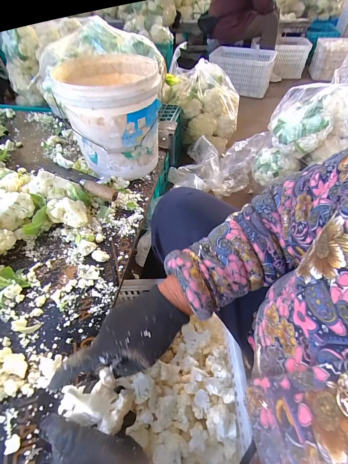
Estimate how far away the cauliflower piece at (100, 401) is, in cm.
28.7
